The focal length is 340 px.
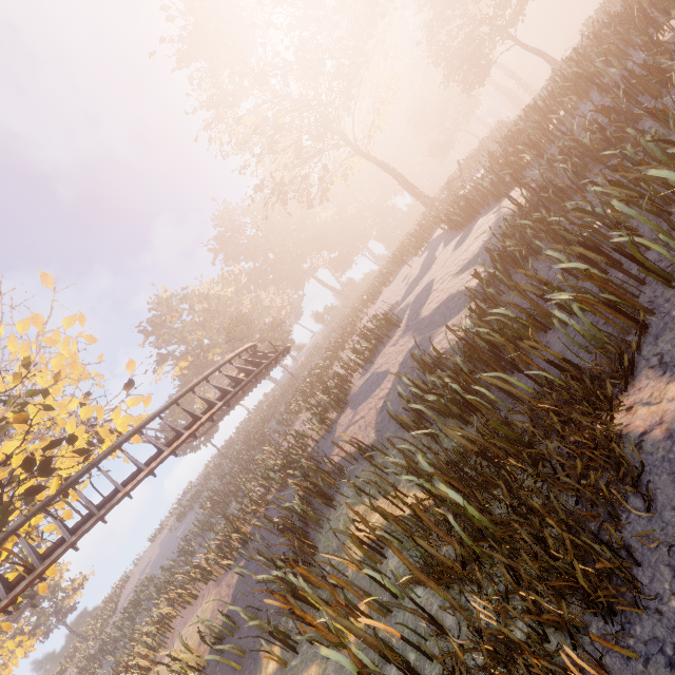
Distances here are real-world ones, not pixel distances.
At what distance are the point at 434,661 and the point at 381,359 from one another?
11656 millimetres

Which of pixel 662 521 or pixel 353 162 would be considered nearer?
pixel 662 521

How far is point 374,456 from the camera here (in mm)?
9469

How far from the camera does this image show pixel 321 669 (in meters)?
5.92

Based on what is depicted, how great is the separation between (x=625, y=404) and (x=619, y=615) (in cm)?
211

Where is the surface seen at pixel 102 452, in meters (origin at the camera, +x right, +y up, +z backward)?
(-8.77, -4.32, -12.62)

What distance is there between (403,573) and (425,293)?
12.1 meters

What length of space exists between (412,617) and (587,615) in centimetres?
274

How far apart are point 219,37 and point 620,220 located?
3239 cm

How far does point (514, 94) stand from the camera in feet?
166

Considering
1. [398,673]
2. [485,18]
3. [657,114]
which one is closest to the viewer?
[398,673]

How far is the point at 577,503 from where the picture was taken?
342 cm

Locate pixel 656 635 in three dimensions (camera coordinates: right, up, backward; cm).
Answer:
(210, -197, -223)

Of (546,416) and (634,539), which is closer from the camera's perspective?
(634,539)

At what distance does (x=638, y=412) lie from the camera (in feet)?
11.5

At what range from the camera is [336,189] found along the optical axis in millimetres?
74438

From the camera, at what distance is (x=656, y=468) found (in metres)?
2.95

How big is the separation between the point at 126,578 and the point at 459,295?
6117 centimetres

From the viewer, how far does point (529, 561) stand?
2.95 metres

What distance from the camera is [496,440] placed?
425 centimetres

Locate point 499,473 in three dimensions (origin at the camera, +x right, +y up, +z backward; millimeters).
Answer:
(2260, -1892, -4711)

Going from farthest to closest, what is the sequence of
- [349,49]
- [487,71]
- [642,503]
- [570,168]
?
[487,71] > [349,49] > [570,168] > [642,503]

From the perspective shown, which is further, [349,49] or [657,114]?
[349,49]
